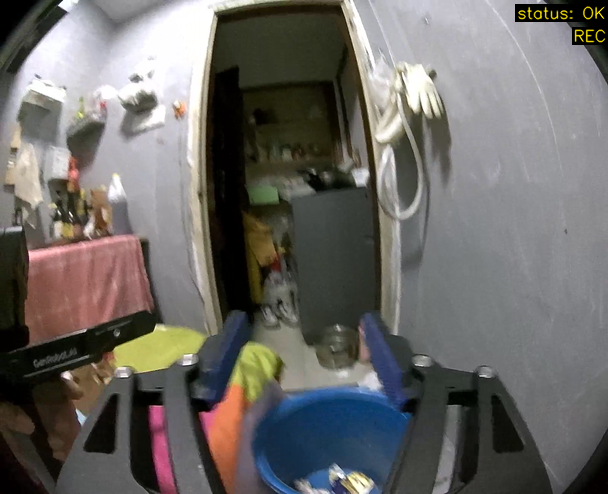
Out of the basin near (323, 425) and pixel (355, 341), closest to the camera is the basin near (323, 425).
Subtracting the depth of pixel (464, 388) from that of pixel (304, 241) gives 1111 mm.
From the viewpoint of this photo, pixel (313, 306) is 1225 mm away.
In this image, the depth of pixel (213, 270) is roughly 875 mm.
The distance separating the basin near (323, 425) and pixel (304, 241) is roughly 889 mm.
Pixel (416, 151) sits 629 mm from the camera.
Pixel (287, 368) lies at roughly 1081 mm from the camera.
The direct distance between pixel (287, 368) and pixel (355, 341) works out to 368 mm.
